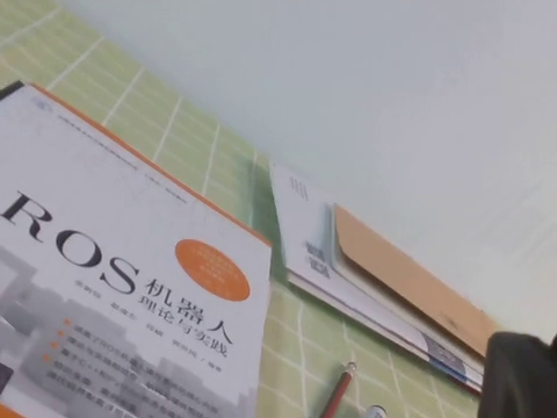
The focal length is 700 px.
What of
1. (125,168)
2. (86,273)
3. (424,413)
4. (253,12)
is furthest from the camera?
(253,12)

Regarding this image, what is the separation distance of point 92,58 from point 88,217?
339 millimetres

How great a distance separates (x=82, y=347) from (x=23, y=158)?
0.13 meters

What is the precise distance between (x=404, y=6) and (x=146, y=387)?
51.9 cm

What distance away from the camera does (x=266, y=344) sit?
0.45m

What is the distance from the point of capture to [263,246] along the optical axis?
1.552 feet

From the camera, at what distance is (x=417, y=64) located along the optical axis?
2.353 feet

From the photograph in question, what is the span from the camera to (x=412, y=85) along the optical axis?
0.73 m

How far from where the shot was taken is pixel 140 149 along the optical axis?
57.0cm

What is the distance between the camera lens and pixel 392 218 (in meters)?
0.80

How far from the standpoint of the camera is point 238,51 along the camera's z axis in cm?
72.3

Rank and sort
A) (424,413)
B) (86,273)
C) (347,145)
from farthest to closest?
(347,145) → (424,413) → (86,273)

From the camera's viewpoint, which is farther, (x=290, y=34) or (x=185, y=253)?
(x=290, y=34)

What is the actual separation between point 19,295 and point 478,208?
60.3 centimetres

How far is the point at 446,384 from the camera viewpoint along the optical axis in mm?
582

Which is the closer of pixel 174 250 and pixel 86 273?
pixel 86 273

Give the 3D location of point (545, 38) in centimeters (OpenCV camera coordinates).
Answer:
(26.0, -16.5, 69.9)

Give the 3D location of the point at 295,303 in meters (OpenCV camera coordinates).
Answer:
(0.013, 0.071, 0.527)

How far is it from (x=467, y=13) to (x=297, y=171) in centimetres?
23.3

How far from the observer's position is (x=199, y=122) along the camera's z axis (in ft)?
2.34

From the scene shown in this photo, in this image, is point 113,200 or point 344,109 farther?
point 344,109

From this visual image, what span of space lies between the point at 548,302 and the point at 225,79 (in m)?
0.46

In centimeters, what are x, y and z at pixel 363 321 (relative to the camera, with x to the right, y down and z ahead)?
(6.7, 8.8, 55.1)
